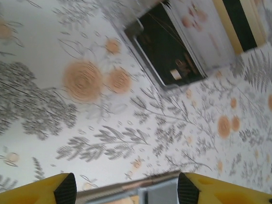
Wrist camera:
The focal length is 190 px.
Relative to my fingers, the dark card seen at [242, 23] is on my right.
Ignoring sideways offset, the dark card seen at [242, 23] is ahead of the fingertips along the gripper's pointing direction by five inches.
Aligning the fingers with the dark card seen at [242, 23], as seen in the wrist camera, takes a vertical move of three inches up.
